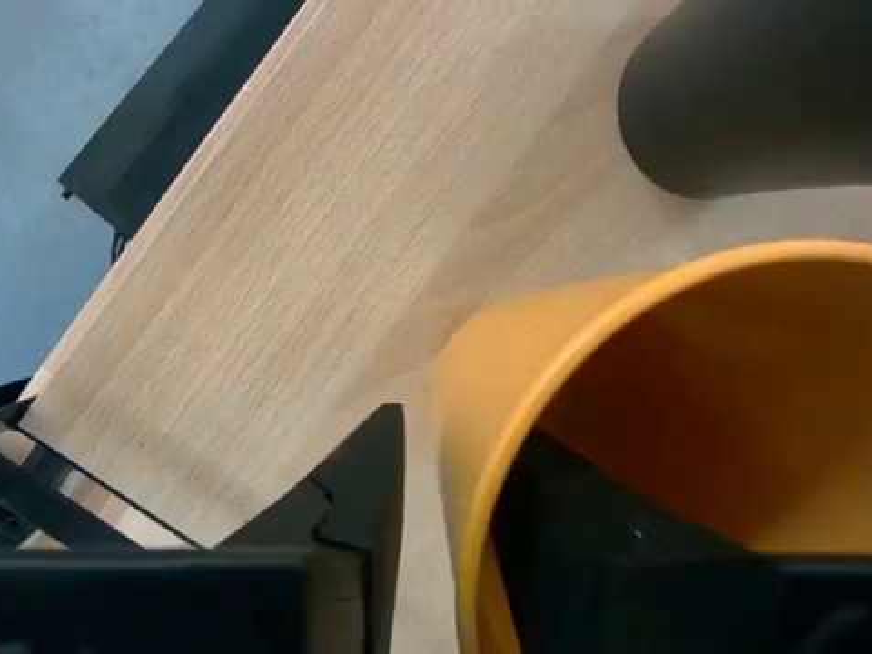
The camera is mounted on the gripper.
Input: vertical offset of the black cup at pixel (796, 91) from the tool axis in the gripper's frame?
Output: 0.061 meters up
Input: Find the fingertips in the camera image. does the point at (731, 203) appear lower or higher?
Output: higher
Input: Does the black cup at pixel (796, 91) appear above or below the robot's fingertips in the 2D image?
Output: above
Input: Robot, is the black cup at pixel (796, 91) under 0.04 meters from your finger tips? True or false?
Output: false
